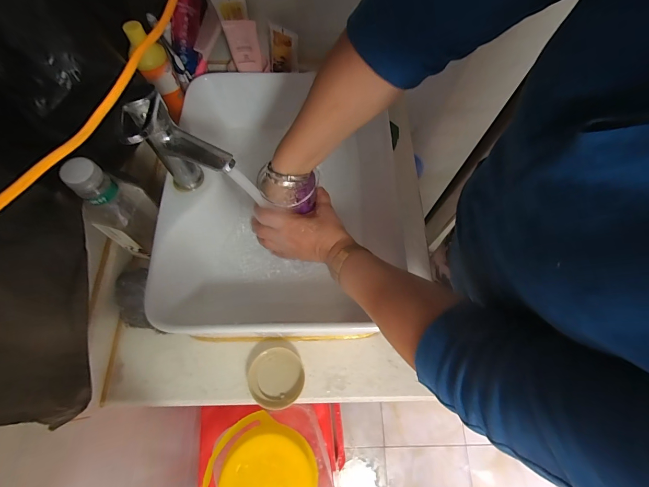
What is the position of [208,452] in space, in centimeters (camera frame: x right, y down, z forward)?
(-24.0, 43.4, 65.1)

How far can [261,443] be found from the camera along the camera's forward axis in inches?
17.13

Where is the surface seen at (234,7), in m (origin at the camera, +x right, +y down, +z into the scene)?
(-0.150, -0.394, 0.524)

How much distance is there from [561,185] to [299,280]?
0.394 m

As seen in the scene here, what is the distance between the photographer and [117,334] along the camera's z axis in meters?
0.476

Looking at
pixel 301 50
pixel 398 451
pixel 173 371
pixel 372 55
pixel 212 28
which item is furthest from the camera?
pixel 398 451

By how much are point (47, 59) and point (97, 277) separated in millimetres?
296

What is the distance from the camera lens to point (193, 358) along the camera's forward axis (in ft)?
1.590

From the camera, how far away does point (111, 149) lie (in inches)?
16.50

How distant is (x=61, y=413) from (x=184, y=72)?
21.74 inches

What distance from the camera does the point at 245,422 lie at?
1.572ft

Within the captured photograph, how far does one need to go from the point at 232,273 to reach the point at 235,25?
40.2 cm

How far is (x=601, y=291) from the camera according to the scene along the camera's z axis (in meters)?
0.137

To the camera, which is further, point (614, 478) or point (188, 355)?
point (188, 355)

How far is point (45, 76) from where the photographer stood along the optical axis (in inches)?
12.74

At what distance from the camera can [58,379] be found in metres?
0.309

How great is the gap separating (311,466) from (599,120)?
0.485 metres

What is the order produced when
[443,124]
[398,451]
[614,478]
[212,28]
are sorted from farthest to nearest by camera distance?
[398,451], [443,124], [212,28], [614,478]

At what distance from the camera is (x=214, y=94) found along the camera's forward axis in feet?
1.772

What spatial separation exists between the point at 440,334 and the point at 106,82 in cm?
46.2

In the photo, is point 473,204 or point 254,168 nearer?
point 473,204

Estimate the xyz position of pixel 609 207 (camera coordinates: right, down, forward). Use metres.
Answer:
(0.126, -0.016, 0.139)

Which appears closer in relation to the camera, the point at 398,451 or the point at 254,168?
the point at 254,168
